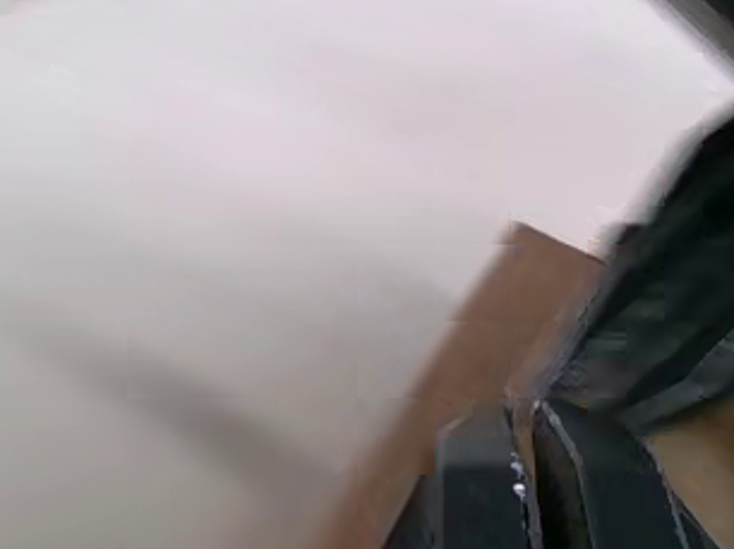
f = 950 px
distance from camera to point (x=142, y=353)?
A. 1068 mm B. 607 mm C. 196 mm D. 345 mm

C

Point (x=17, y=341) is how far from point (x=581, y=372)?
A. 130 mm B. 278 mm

A

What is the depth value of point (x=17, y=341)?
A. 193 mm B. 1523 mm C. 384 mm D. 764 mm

A

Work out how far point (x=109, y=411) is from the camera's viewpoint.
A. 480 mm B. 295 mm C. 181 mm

C

